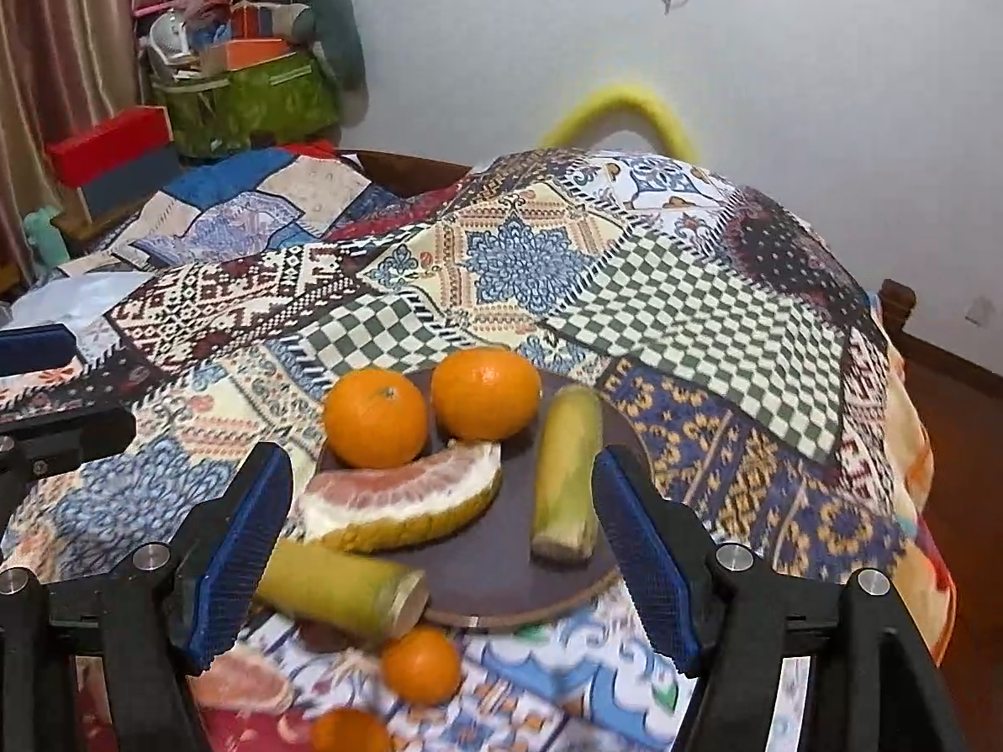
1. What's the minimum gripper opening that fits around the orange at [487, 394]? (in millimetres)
Probably around 67 millimetres.
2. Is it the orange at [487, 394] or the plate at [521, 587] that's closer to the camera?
The plate is nearer the lens.
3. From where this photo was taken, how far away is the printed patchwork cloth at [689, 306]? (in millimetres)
Approximately 450 millimetres.
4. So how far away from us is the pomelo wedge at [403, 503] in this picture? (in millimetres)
It's about 256 millimetres away.
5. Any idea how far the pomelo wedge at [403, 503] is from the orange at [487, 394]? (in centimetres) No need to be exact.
~8 centimetres
